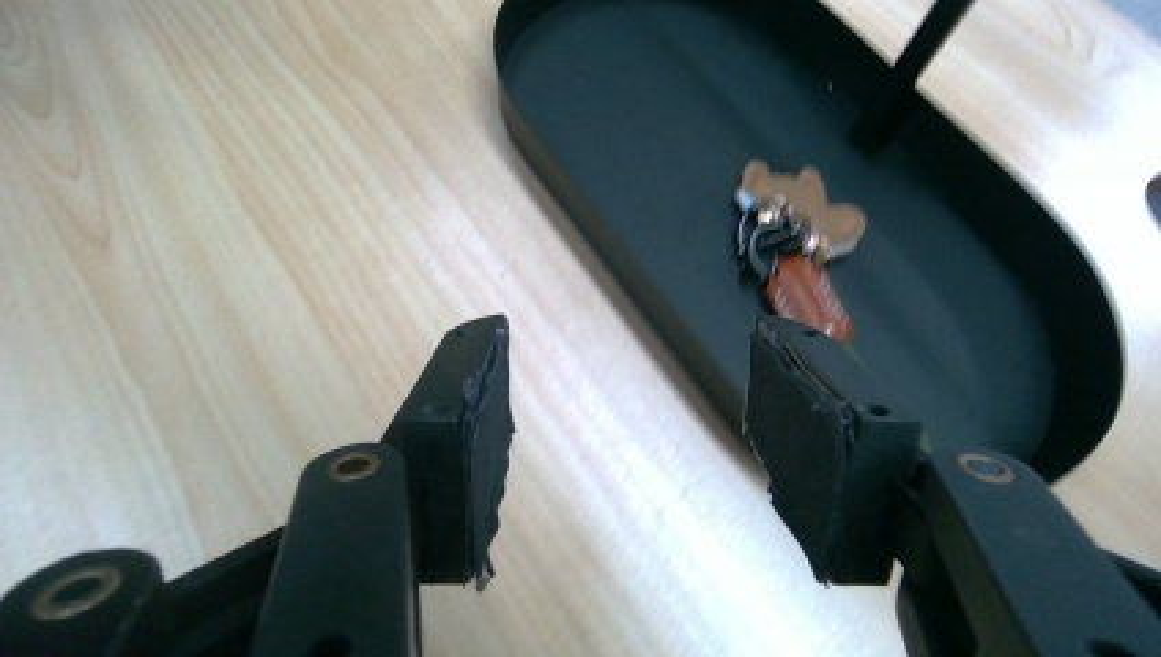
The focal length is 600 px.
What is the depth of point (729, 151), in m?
0.274
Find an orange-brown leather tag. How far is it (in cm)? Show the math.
Pixel: (803, 299)
Edge pixels: (774, 276), (847, 313)
Size in the image = sqrt((847 - 774)**2 + (313 - 276)**2) = 82 px
Actual size ~ 3.2 cm
Distance = focal length * actual size / size in the image = 600 * 3.2 / 82 = 23.4 cm
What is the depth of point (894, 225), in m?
0.262
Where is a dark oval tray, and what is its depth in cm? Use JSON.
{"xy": [658, 88], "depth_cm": 28.6}
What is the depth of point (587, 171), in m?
0.266
